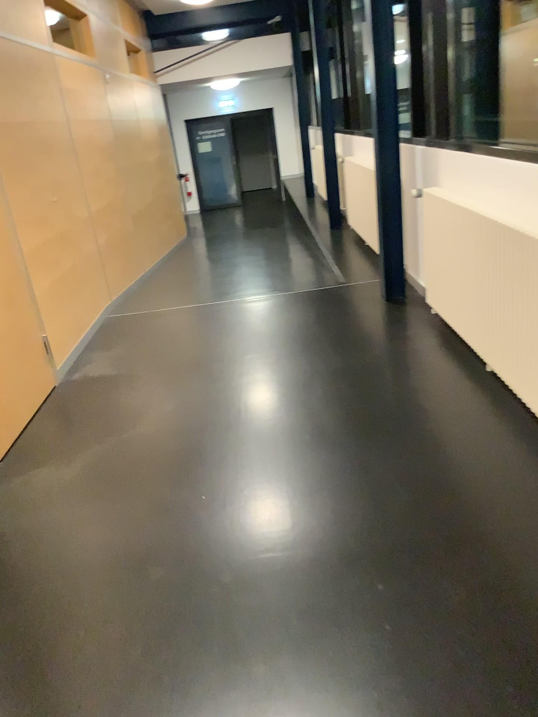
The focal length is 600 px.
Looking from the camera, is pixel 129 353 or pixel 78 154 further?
pixel 78 154

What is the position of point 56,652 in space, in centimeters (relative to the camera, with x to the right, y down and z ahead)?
(-62, 89, 175)

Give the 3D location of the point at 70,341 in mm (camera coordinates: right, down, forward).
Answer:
(-1380, -63, 4160)

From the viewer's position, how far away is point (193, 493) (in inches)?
96.5

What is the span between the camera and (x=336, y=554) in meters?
2.00

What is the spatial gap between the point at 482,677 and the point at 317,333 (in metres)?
2.65

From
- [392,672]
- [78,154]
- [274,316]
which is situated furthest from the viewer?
[78,154]

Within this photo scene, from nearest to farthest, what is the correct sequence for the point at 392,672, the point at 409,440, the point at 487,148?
the point at 392,672
the point at 409,440
the point at 487,148

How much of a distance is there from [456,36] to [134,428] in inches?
125

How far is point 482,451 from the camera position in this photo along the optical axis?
8.02 ft

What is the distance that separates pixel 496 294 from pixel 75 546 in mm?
2072

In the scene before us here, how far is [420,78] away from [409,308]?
1592 mm

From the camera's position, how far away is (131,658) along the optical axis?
5.60ft

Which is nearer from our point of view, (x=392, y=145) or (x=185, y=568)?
(x=185, y=568)

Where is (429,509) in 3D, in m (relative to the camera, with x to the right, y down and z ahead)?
(0.58, 0.57, 2.14)

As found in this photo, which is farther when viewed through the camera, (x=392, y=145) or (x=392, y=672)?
(x=392, y=145)

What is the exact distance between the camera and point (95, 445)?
2.93 meters

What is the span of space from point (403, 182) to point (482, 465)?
2554mm

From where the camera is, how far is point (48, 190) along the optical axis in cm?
409

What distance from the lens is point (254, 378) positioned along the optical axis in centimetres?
342

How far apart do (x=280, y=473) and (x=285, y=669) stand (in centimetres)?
96

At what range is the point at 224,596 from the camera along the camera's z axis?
6.16 feet

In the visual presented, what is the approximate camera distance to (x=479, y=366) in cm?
319
